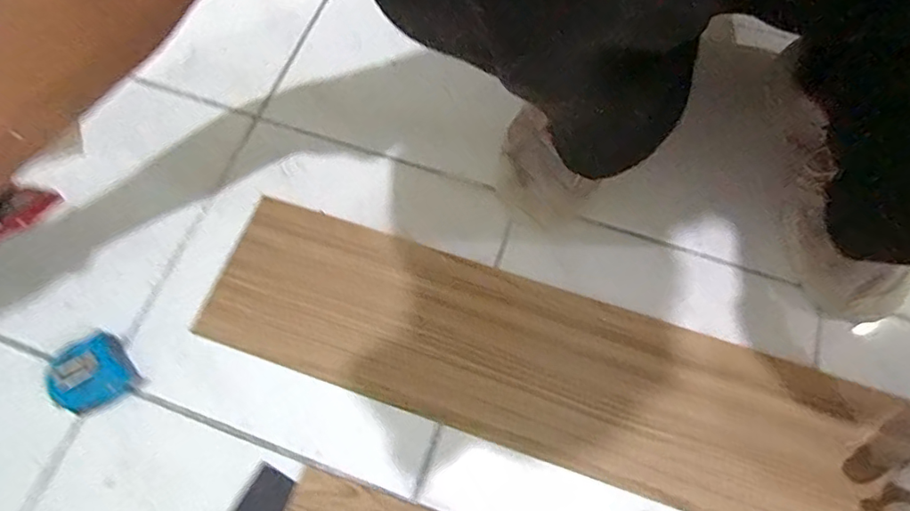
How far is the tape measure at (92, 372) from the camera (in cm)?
46.2
